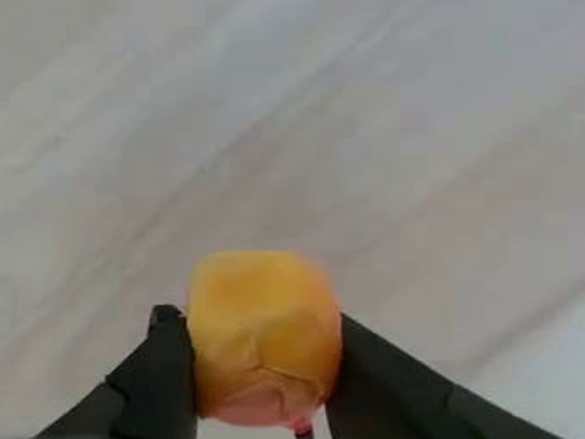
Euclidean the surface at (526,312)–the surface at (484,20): 8.4 cm.
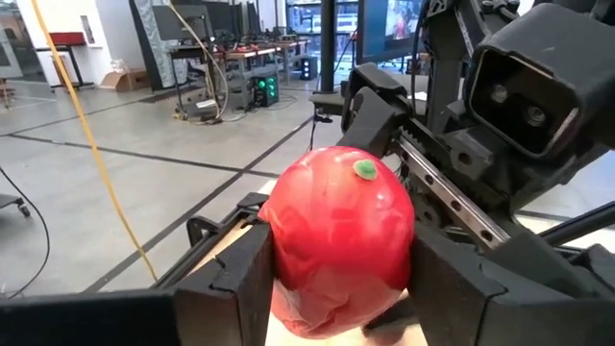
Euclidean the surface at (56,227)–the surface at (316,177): 274.0 cm.
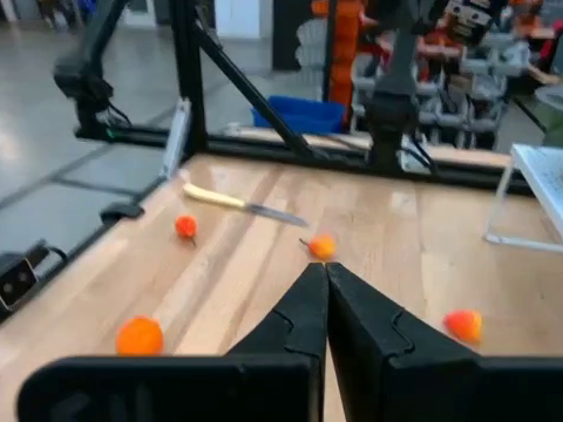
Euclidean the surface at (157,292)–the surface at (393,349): 40.7 cm.
